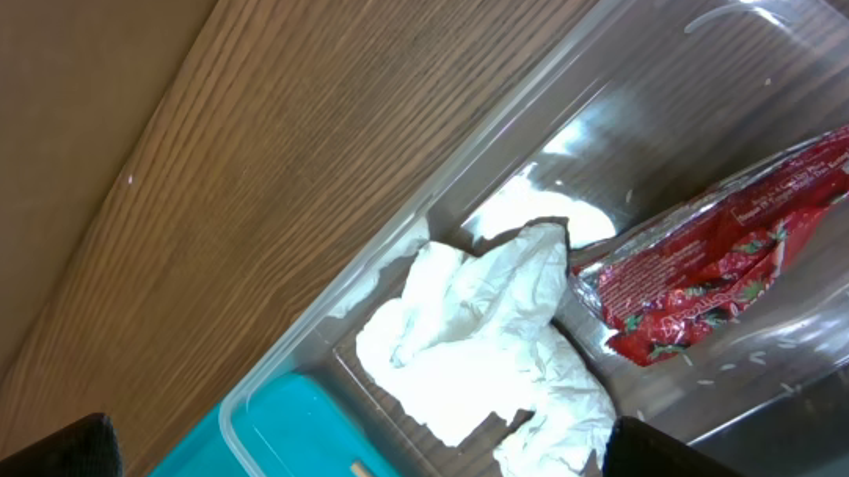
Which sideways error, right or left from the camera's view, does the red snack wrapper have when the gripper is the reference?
right
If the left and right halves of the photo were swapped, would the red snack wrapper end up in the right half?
no
